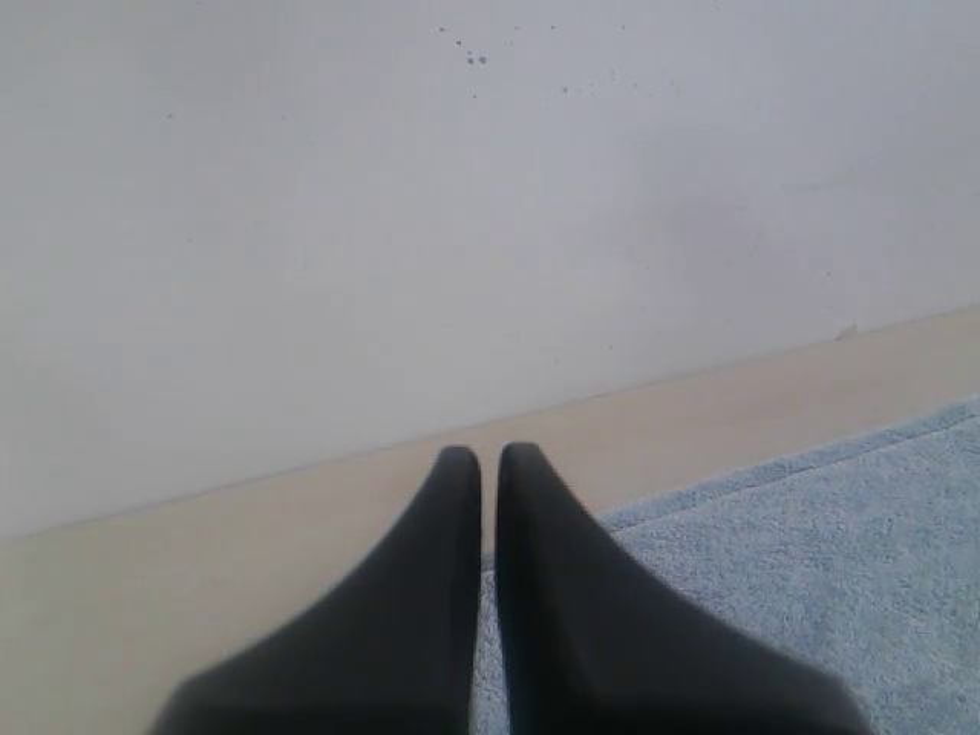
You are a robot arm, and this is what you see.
In the image from the wrist camera, what shift lines the gripper up on the pale light-blue fluffy terry towel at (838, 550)? A rough figure will do.
=> Right: 20 centimetres and down: 20 centimetres
How far is it, along the gripper's heading, from the fingertips to the pale light-blue fluffy terry towel? A rough figure will do.
=> 27 centimetres
